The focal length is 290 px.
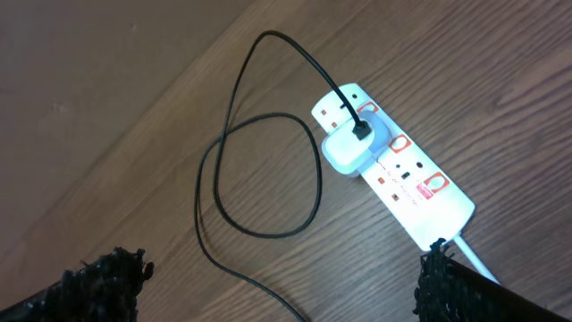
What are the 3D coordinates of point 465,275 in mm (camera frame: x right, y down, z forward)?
(47, 30, 75)

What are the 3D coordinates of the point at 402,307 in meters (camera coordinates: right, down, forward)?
(0.123, 0.153, 0.298)

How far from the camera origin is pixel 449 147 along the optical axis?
311 mm

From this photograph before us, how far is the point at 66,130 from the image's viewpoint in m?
0.520

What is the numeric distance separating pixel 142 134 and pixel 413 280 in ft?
1.675

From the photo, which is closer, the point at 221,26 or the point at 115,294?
the point at 115,294

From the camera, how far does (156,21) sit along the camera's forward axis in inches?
17.72

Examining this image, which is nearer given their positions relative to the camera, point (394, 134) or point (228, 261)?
point (394, 134)

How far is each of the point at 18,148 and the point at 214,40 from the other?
1.288 ft

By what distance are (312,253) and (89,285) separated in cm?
30.7

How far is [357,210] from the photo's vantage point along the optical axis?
0.341 meters

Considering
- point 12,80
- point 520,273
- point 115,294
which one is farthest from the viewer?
point 12,80

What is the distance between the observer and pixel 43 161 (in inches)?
21.55

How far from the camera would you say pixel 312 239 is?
358 millimetres

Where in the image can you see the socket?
(405, 185)

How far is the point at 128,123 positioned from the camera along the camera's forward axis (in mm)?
573

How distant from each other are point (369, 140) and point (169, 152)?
1.183 feet

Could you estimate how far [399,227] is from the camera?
316mm
